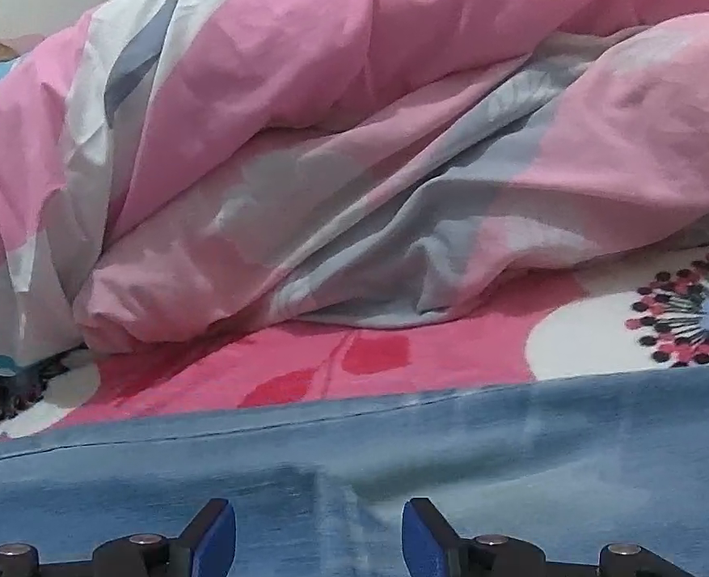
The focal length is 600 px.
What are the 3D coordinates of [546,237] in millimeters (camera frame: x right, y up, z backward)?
(117, 33, -357)

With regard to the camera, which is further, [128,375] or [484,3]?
[128,375]

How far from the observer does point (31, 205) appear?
368 mm

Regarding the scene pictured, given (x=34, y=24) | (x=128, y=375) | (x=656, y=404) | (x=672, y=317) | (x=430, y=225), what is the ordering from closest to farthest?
(x=656, y=404), (x=672, y=317), (x=430, y=225), (x=128, y=375), (x=34, y=24)

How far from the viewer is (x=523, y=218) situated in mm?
362

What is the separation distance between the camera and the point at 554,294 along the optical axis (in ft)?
1.223

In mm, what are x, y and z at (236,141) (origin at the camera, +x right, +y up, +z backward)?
(-74, 95, -376)

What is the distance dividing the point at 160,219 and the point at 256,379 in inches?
5.02

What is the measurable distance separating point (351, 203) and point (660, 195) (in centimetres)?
19.7

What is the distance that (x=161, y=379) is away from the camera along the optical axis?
0.434 meters

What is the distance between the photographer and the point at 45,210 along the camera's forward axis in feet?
1.204

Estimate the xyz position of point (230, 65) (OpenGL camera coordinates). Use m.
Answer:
(-0.074, 0.139, -0.352)

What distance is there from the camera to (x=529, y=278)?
0.392 metres

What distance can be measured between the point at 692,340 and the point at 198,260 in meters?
0.315

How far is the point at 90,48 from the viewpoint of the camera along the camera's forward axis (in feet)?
1.178

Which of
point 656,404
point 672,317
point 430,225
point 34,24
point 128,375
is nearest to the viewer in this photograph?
point 656,404

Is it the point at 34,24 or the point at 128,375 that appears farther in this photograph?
the point at 34,24

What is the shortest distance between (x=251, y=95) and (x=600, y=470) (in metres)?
0.286

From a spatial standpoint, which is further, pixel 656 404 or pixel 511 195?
pixel 511 195

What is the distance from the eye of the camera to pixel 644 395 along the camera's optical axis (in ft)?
0.797

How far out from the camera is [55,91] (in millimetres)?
356

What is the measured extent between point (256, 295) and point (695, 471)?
30.8 centimetres

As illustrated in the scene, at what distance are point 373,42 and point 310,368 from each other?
0.211 metres
